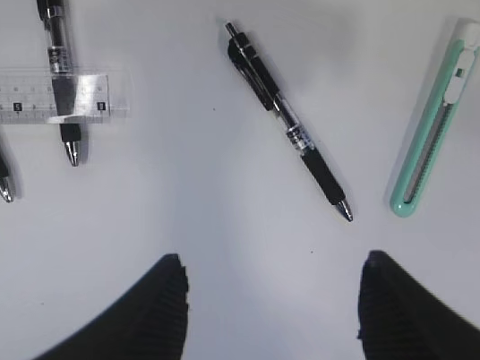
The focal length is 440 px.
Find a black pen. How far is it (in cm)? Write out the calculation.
Position in the image: (242, 53)
Edge pixels: (226, 27), (345, 217)
Span in pixels = √((345 - 226)² + (217 - 27)²) = 224 px
Physical span ≈ 14.4 cm
Distance from the camera = focal length · physical span / span in pixels = 440 · 14.4 / 224 = 28.3 cm
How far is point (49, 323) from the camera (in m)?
0.30
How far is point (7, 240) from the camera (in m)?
0.29
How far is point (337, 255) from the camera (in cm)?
29.9
